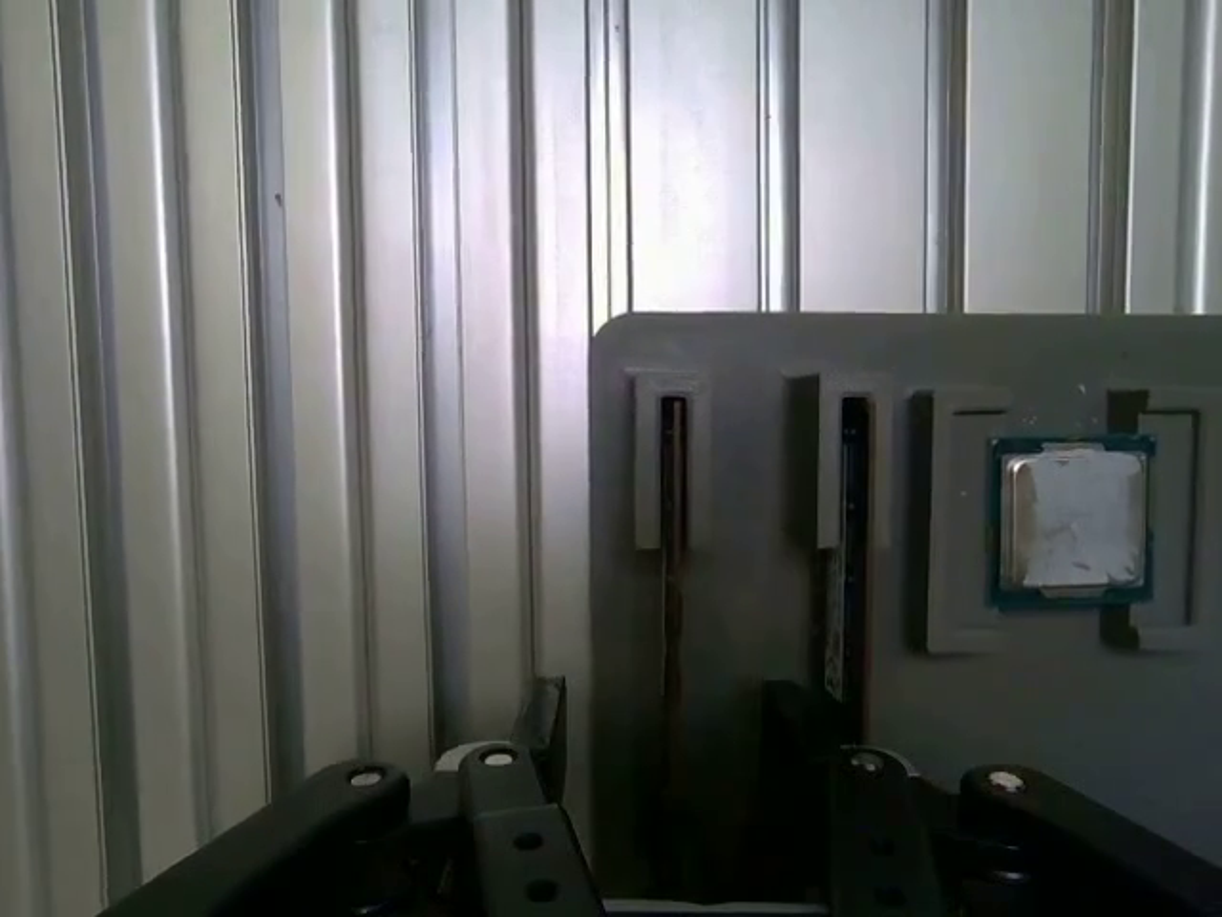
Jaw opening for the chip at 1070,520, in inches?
The chip at 1070,520 measures 1.3 inches across.
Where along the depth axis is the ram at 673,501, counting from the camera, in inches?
From where the picture was taken, the ram at 673,501 is about 6.0 inches away.
